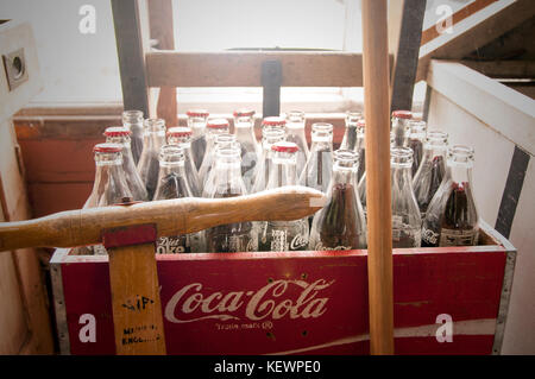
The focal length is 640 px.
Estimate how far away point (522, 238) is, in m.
0.807
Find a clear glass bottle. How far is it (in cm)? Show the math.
Position in the image: (107, 183)
Endpoints: (99, 254), (112, 144)
Apparent size = √((112 - 99)² + (254 - 144)²) = 111 px
Real size ≈ 12.5 cm
Depth = focal length × real size / apparent size = 640 × 12.5 / 111 = 72.1 cm
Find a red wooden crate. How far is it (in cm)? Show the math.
Position in the image: (297, 303)
Endpoints: (55, 307), (508, 296)
Apparent size = √((508 - 55)² + (307 - 296)²) = 453 px
Real size ≈ 46.9 cm
Depth = focal length × real size / apparent size = 640 × 46.9 / 453 = 66.3 cm
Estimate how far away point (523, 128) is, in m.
0.791
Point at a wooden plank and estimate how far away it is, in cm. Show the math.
Position in the image: (251, 68)
Endpoints: (146, 68), (360, 68)
Apparent size = 360 - 146 = 214 px
Real size ≈ 30.2 cm
Depth = focal length × real size / apparent size = 640 × 30.2 / 214 = 90.3 cm
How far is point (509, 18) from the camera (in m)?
1.075
